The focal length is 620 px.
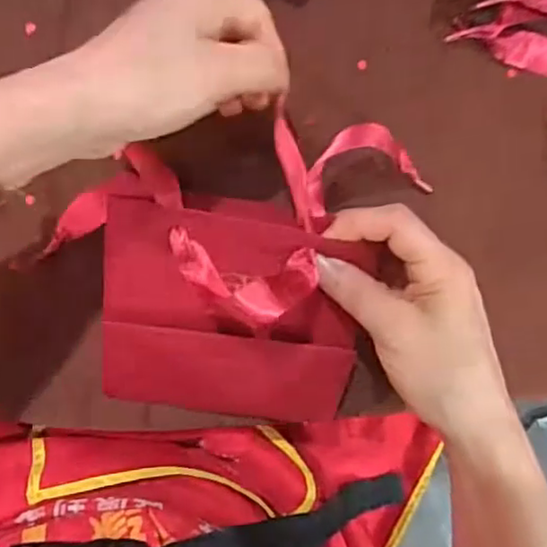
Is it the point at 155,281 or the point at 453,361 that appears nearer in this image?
the point at 453,361

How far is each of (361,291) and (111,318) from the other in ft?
0.439

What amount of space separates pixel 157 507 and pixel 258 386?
9.8cm

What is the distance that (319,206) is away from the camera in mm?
315

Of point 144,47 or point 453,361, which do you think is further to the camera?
point 453,361

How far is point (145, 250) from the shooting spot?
1.007ft

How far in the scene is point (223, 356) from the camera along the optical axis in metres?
0.346

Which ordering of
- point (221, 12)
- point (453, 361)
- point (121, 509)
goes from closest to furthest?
point (221, 12) < point (453, 361) < point (121, 509)

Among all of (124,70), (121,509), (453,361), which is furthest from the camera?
(121,509)

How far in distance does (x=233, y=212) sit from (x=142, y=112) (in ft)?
0.298

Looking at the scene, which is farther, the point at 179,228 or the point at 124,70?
the point at 179,228

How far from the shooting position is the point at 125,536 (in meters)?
0.343

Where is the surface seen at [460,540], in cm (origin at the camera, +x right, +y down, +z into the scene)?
(9.2, 13.3, 32.5)

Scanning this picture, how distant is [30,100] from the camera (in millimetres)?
213

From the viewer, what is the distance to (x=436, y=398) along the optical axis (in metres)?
0.290

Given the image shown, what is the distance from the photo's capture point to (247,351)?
0.343 meters

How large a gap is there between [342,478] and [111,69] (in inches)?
14.63

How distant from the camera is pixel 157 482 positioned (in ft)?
1.271

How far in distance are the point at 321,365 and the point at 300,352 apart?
14 mm

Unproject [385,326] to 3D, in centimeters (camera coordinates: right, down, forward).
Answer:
(5.0, 2.4, 29.3)

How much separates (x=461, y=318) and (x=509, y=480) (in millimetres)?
75

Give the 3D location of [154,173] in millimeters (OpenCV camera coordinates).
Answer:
(-60, -50, 305)

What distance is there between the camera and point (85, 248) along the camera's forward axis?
330 mm
